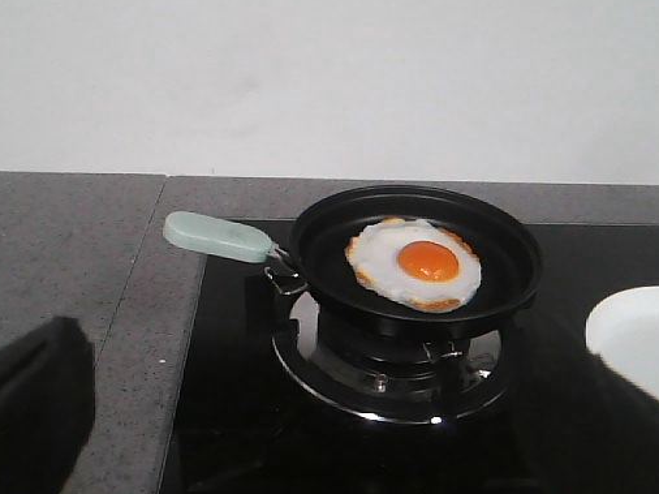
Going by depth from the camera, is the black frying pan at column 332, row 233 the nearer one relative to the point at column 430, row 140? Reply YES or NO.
YES
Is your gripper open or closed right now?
Open
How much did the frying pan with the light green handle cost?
Can't tell from the photo
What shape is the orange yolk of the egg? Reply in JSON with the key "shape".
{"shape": "round"}
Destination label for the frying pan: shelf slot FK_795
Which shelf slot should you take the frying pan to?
FK_795
